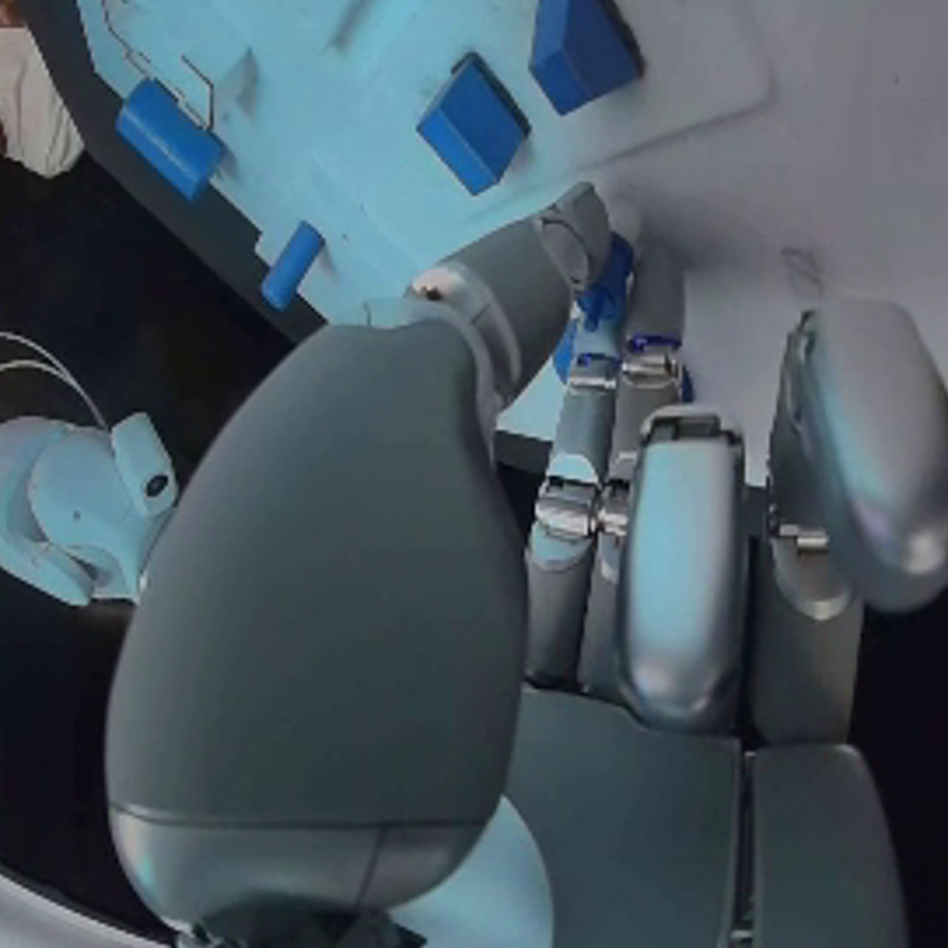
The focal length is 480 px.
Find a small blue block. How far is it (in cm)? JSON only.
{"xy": [470, 127], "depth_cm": 10.4}
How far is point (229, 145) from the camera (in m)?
0.231
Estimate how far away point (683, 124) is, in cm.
9.0
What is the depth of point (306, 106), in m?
0.166
